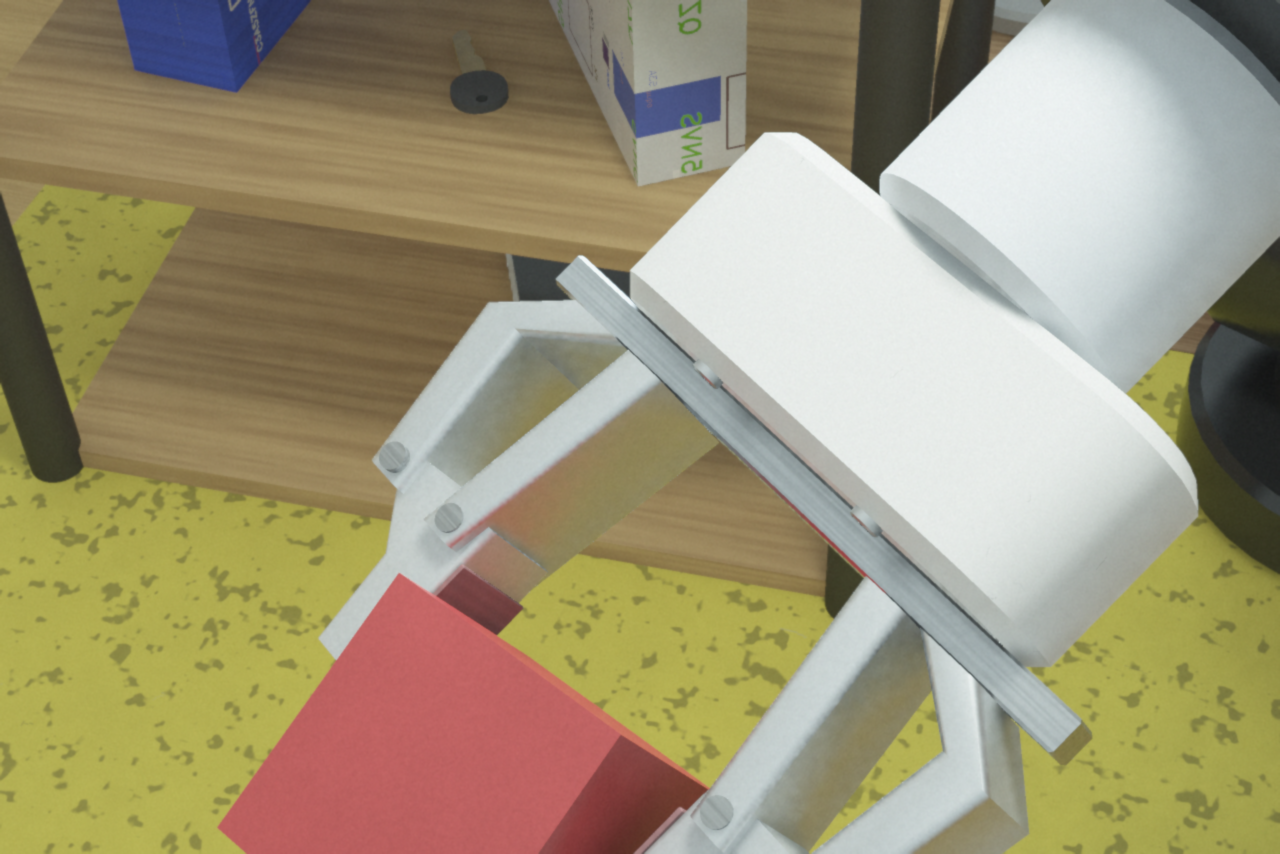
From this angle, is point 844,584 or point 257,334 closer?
point 844,584

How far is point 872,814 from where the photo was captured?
26.6 cm

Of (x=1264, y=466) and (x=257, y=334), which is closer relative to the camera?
(x=1264, y=466)

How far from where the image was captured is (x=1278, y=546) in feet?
2.38

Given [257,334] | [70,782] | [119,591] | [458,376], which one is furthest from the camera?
[257,334]

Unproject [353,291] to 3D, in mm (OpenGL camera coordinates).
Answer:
(-115, 54, -840)

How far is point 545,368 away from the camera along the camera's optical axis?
324mm

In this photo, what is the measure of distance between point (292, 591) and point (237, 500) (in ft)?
0.17

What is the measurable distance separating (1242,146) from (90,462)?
1.925 ft

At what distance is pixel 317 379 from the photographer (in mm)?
806

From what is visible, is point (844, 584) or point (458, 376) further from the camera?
point (844, 584)

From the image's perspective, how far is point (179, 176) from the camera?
0.67m

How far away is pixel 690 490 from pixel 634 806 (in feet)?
1.57

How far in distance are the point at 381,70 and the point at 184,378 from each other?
17.0cm

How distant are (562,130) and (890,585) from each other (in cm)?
41.7

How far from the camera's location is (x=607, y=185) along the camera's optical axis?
0.66 m

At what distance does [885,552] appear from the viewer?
0.29 metres

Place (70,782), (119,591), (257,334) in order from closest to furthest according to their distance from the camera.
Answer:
(70,782) → (119,591) → (257,334)

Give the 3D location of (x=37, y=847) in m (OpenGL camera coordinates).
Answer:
(-0.195, -0.136, -0.676)

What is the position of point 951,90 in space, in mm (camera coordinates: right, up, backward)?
(126, 136, -843)

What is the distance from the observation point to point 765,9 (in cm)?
72.4

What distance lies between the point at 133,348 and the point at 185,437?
5.6 centimetres

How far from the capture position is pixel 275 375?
808mm
